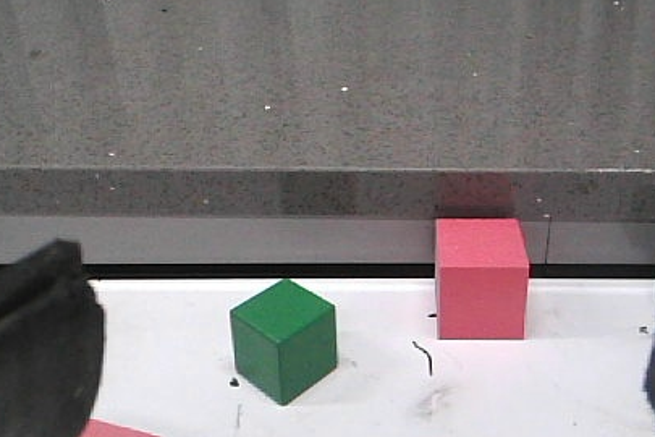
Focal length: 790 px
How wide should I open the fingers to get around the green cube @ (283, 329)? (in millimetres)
74
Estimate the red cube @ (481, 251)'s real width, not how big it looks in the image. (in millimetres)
59
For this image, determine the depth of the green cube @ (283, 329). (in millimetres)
476
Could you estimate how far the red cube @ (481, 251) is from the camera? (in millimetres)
530
